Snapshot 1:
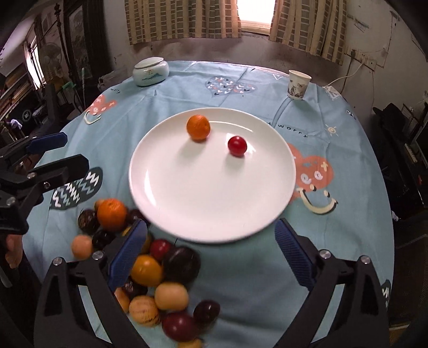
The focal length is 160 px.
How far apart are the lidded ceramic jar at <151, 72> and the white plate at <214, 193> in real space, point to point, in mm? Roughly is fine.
about 474 millimetres
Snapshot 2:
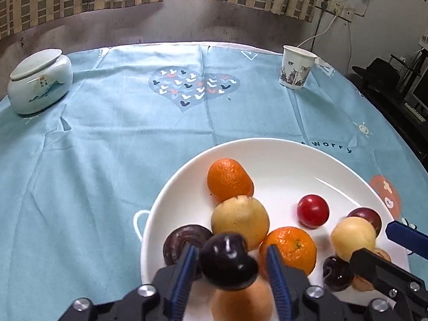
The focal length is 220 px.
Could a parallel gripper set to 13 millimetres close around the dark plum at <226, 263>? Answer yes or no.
no
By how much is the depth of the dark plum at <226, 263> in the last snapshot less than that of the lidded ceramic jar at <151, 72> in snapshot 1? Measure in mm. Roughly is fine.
337 millimetres
